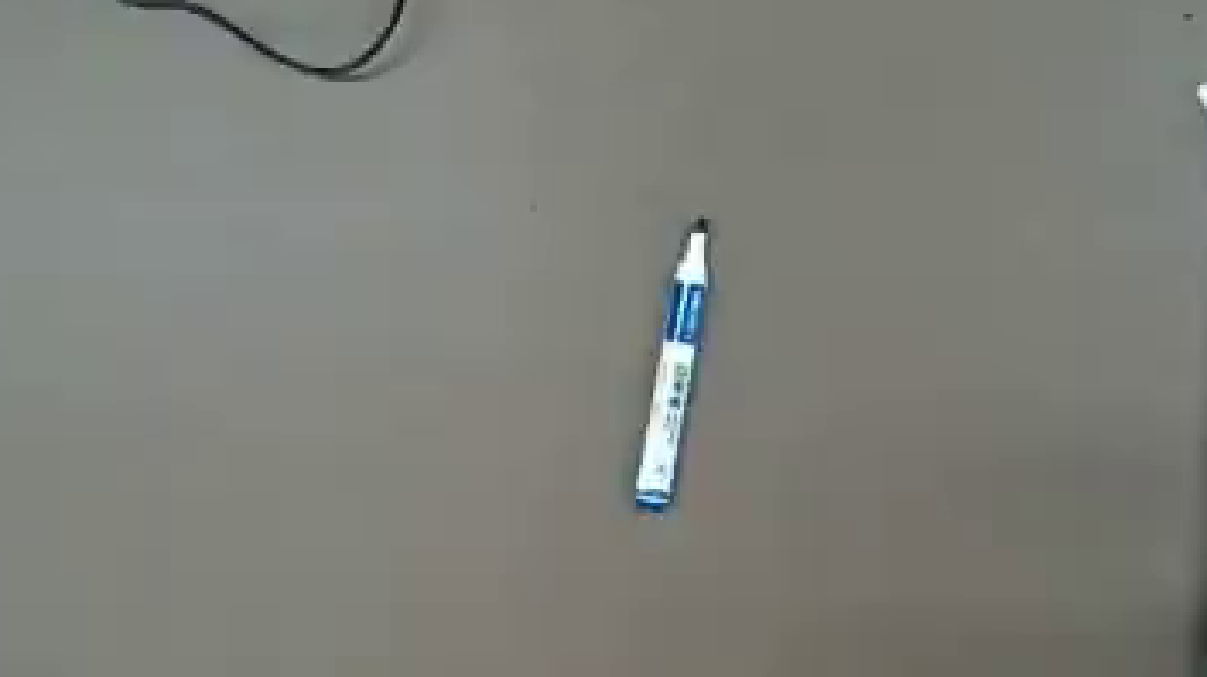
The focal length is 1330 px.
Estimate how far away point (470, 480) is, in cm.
63.6
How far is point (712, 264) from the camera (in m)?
0.619
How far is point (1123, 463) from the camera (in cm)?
62.9
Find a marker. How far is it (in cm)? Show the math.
Location: (671, 364)
Opposite edges: (652, 511), (699, 225)
Size in the image = sqrt((699 - 652)^2 + (511 - 225)^2) = 290 px
Actual size: about 13.4 cm
Depth = focal length * actual size / size in the image = 1330 * 13.4 / 290 = 61.5 cm
